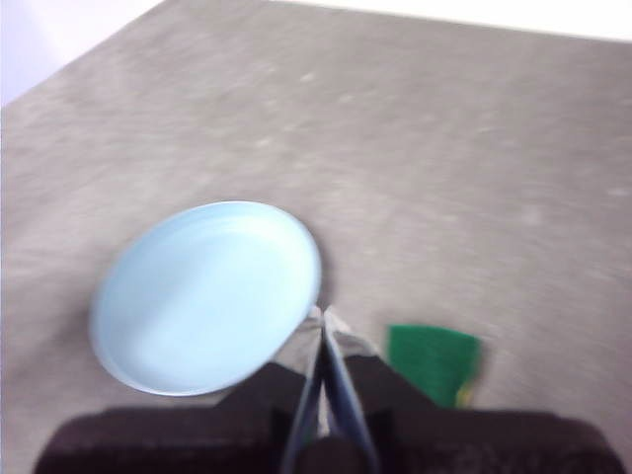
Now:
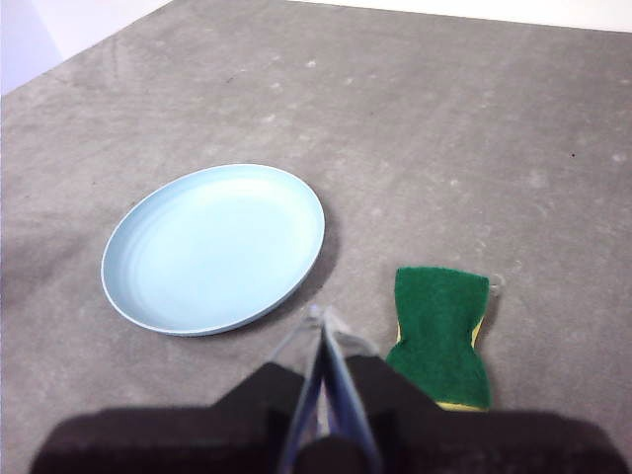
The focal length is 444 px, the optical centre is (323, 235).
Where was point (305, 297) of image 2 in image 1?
hidden
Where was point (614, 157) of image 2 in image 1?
[613, 191]
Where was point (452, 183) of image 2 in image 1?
[448, 219]
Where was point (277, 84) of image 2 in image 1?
[274, 101]
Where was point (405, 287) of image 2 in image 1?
[396, 348]
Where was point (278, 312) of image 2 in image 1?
hidden
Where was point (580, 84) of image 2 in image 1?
[582, 104]
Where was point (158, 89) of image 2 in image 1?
[151, 106]
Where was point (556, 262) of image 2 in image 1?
[550, 312]
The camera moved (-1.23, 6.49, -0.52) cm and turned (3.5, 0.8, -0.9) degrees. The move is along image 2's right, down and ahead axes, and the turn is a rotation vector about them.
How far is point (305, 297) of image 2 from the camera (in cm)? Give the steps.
Match in image 1: hidden, so can't triangulate
Depth by eye ≈ 37.3 cm
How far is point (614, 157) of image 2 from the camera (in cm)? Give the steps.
Match in image 1: (613, 191)
Lens distortion: small
With the camera's turn undone = (613, 191) rotated by (-3.5, -0.8, 0.9) degrees = (604, 223)
Shift in y = 223 - 157 = 66 px
Pixels from centre = 223 - 235 = -12 px
Depth = (focal length * move down - pixels from centre * move ahead) / shift = (444 * 6.49 - (-12) * (-0.52)) / 66 = (2881.56 - 6.24) / 66 = 2875.32 / 66 = 43.6 cm
